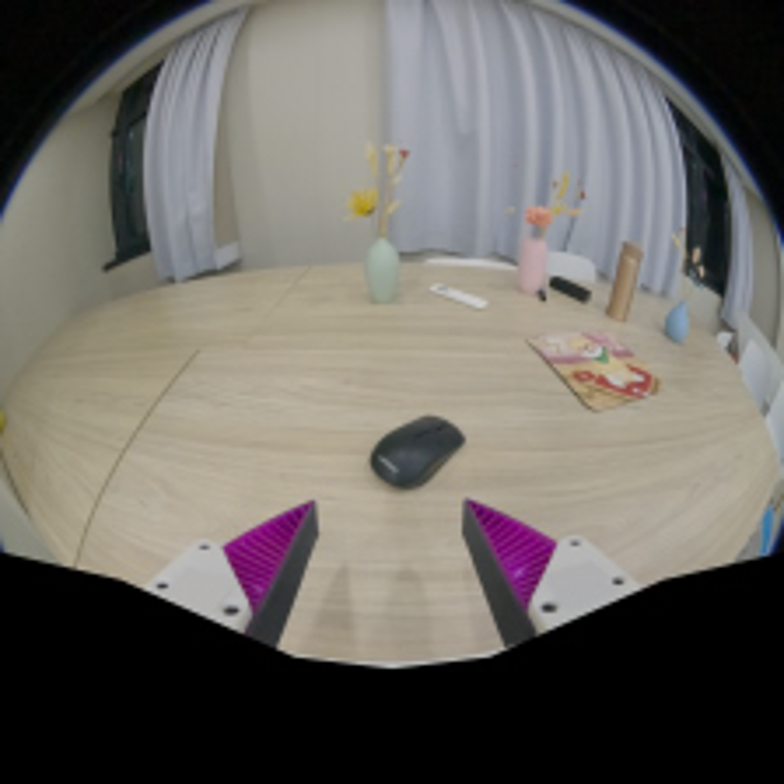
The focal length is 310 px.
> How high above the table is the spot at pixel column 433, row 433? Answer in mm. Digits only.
27
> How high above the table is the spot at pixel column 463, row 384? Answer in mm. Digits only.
0
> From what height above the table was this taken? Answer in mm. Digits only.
257
